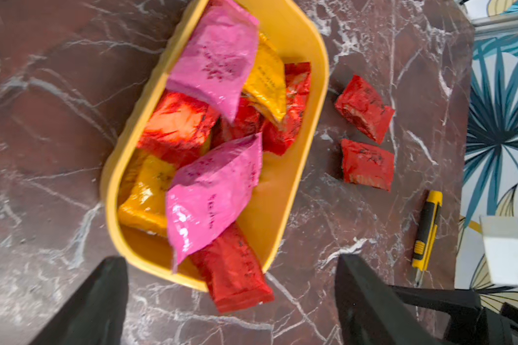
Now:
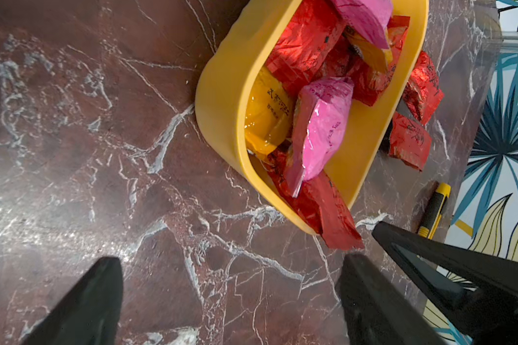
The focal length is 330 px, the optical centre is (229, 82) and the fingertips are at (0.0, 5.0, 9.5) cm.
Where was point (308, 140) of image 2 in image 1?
[178, 220]
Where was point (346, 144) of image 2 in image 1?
[264, 196]
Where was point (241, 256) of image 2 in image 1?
[190, 321]
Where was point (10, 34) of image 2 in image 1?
out of view
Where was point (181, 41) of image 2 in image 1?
[81, 147]
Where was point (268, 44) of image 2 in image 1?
[129, 145]
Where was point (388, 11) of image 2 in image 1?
[242, 84]
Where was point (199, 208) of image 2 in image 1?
[131, 287]
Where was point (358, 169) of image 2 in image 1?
[276, 218]
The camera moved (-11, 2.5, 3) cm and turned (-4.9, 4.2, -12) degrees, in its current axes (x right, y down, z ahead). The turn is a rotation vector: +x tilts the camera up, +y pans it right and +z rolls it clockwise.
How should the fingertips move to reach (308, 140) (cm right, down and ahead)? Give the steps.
Match in image 1: (178, 220)
Lens distortion: small
Corrected for the turn = (178, 220) rotated by (4.9, -4.2, 12) degrees = (130, 174)
Disparity in x = 130 - 308 = -178 px
Pixels from centre = 130 - 229 = -99 px
Depth = (focal length * move right - pixels from centre * move ahead) / disparity = (330 * (-11) - (-99) * 3) / (-178) = (-3630 - (-297)) / (-178) = -3333 / (-178) = 18.7 cm
Right of the camera: about 4.4 cm
Down from the camera: about 3.0 cm
Offset = (right, down, depth) - fingertips = (4.4, 3.0, 18.7) - (0.0, 5.0, 9.5) = (4.4, -2.0, 9.2) cm
Between the fingers? no
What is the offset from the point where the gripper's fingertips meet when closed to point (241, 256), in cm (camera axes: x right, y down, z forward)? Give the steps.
Match in image 1: (190, 321)
Lens distortion: small
Corrected for the turn = (190, 321) rotated by (4.9, -4.2, 12) degrees = (124, 269)
Disparity in x = 124 - 241 = -117 px
Pixels from centre = 124 - 229 = -105 px
Depth = (focal length * move right - pixels from centre * move ahead) / disparity = (330 * (-11) - (-105) * 3) / (-117) = (-3630 - (-315)) / (-117) = -3315 / (-117) = 28.3 cm
Right of the camera: about 1.0 cm
Down from the camera: about 14.0 cm
Offset = (right, down, depth) - fingertips = (1.0, 14.0, 28.3) - (0.0, 5.0, 9.5) = (1.0, 9.0, 18.8) cm
Between the fingers? no
